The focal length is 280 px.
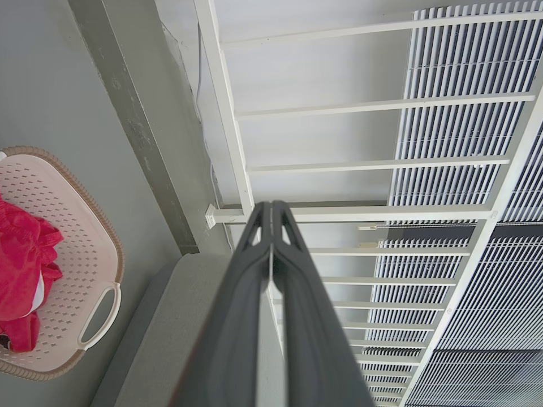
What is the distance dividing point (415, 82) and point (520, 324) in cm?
133.8

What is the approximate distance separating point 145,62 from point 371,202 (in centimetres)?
96.3

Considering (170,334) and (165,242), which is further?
(165,242)

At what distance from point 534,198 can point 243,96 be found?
1094 mm

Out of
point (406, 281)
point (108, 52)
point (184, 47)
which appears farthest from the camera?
point (406, 281)

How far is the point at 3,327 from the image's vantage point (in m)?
0.35

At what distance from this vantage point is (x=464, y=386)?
1676mm

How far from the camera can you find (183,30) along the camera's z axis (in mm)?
826

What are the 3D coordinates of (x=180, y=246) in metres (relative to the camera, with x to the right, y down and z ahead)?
(-0.316, 0.148, 0.945)

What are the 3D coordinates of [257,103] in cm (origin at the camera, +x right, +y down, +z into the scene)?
(-5.3, -36.7, 99.6)

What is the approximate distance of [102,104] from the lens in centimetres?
60.7

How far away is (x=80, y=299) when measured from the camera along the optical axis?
1.444 ft

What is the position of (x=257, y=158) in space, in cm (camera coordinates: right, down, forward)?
(-5.8, -18.8, 113.4)

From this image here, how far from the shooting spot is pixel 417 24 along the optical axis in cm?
62.3

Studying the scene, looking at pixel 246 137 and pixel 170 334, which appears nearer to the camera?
pixel 170 334

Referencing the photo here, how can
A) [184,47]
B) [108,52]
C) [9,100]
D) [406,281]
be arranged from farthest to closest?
1. [406,281]
2. [184,47]
3. [108,52]
4. [9,100]

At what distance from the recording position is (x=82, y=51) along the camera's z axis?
1.797ft

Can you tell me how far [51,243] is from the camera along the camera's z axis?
1.401 feet

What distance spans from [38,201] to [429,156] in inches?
37.83

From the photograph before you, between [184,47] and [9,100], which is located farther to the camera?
[184,47]

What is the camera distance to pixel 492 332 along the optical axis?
1.37m

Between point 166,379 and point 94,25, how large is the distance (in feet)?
2.37

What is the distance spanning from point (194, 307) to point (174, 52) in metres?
0.73
